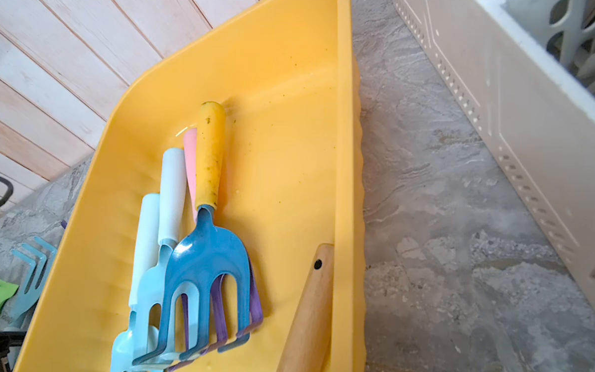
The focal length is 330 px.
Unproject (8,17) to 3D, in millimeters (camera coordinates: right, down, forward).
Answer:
(-353, -190, 402)

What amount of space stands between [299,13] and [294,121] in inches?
2.93

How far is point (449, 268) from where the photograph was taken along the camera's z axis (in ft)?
0.60

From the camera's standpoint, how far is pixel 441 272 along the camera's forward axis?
0.18m

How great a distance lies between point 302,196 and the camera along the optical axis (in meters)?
0.25

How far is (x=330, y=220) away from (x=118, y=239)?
0.20 meters

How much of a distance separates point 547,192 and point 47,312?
32.2 cm

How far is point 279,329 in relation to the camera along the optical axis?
0.21 metres

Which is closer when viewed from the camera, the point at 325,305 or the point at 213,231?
the point at 325,305

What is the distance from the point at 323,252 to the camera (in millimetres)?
195

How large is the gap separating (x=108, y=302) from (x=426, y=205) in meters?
0.27

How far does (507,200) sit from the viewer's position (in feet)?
0.62

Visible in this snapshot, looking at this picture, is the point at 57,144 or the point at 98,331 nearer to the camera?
the point at 98,331

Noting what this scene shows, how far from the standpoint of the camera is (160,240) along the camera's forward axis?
0.893 feet

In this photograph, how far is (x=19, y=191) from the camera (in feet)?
2.08

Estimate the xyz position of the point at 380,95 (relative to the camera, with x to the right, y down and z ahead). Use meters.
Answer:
(0.061, -0.062, 0.266)

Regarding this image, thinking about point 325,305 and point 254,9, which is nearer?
point 325,305

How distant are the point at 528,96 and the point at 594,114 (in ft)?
0.11

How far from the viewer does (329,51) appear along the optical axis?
28.5 centimetres

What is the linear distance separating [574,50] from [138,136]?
1.109ft

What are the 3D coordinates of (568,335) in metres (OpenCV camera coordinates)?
(0.118, 0.061, 0.149)

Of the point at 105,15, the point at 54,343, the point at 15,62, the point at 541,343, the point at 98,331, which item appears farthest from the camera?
the point at 15,62

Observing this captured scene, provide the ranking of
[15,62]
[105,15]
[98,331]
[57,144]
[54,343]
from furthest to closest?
[57,144] → [15,62] → [105,15] → [98,331] → [54,343]
